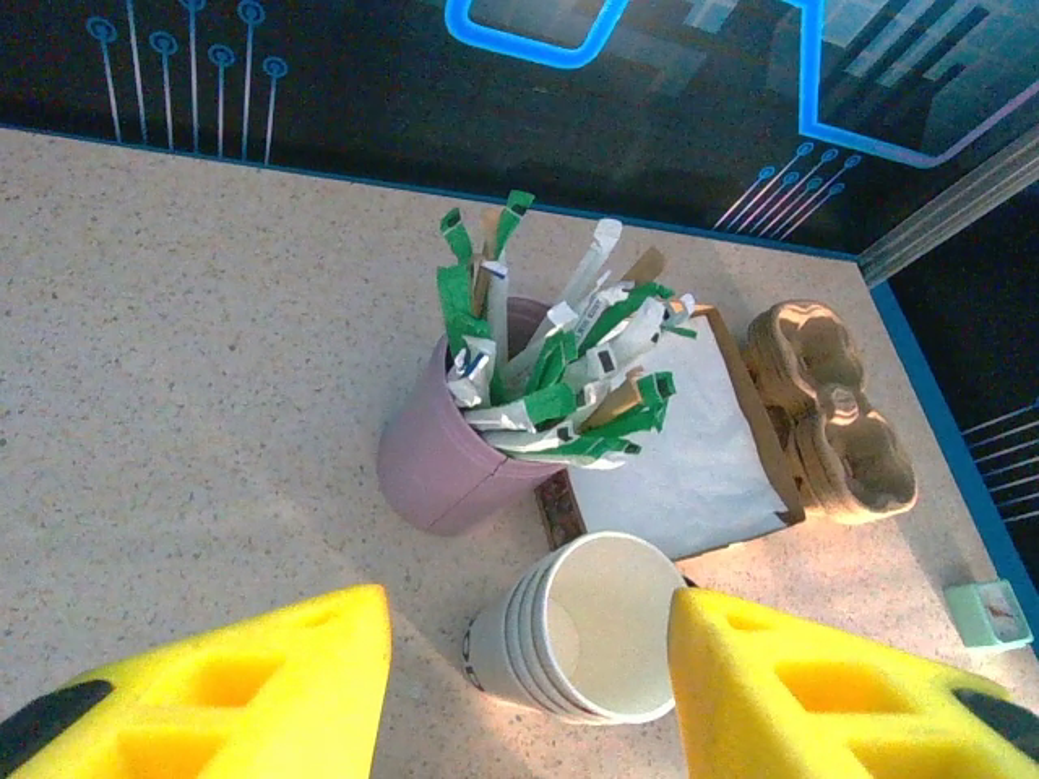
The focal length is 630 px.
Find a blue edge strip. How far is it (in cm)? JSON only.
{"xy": [1008, 563], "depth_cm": 70.2}
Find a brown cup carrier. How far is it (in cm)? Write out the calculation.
Position in the image: (864, 486)
Edges: (783, 303), (872, 520)
Size in pixels = √((872 - 783)² + (520 - 303)²) = 235 px
Real size ≈ 21.1 cm
Distance = focal length · real size / size in pixels = 630 · 21.1 / 235 = 56.6 cm
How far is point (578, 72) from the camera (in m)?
0.527
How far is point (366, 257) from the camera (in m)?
0.533
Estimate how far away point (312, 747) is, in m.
0.064
